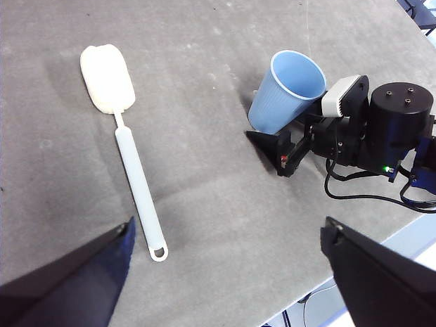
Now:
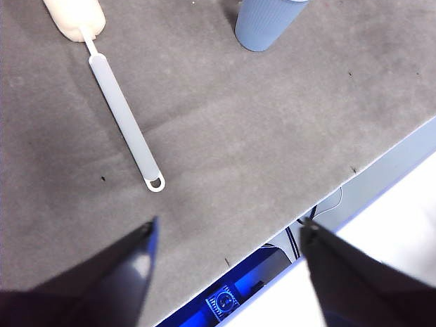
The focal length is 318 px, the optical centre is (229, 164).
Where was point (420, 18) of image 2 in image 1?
hidden
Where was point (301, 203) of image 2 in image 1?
[299, 286]
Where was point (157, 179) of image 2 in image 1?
[161, 249]
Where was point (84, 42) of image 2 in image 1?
[113, 114]
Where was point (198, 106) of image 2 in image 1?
[208, 180]
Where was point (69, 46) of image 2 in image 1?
[99, 116]
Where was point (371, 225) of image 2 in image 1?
hidden
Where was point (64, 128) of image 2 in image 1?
[81, 191]
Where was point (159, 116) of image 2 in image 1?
[171, 186]
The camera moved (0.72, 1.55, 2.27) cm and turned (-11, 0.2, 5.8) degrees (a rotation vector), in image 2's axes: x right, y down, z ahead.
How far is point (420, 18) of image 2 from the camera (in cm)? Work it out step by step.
Same point in image 1: hidden, so can't triangulate
Depth ≈ 60.7 cm
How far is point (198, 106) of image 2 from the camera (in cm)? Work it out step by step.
Same point in image 1: (208, 180)
Lens distortion: small
With the camera's turn undone = (208, 180) rotated by (11, -0.2, -5.8) degrees = (205, 121)
Disparity in y = 121 − 106 = 15 px
Pixels from centre = 121 − 164 = -43 px
Depth = (focal length × move down − pixels from centre × move ahead) / disparity = (318 × 1.55 − (-43) × 2.27) / 15 = (492.9 − (-97.61)) / 15 = 590.51 / 15 = 39.4 cm
